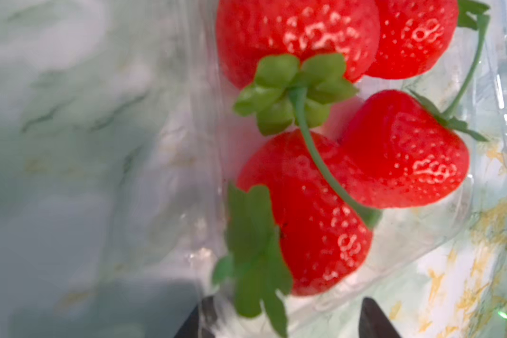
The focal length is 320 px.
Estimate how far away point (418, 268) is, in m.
0.158
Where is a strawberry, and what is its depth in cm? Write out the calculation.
Location: (295, 3)
Edges: (216, 15), (376, 7)
Size in pixels = sqrt((376 - 216)^2 + (15 - 7)^2) = 160 px
True size ≈ 3.9 cm
Distance = focal length * true size / size in pixels = 320 * 3.9 / 160 = 7.8 cm
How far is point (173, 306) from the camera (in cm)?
9.3
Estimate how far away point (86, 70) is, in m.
0.075
